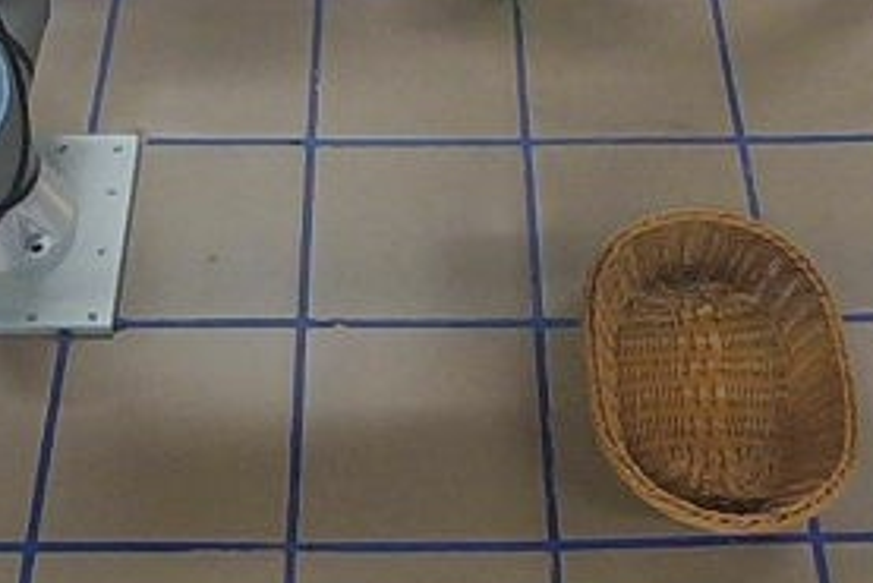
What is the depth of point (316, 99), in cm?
133.8
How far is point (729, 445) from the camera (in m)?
1.090
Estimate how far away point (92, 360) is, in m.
1.166
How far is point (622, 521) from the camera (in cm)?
107.6
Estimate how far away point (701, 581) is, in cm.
104.5
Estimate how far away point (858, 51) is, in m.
1.364
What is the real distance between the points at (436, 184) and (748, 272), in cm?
34.5
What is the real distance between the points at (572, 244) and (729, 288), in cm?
16.8
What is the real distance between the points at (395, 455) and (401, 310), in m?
0.162
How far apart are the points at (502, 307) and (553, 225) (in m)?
0.118
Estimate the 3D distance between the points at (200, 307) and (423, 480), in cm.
30.1
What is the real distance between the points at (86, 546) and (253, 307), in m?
0.293
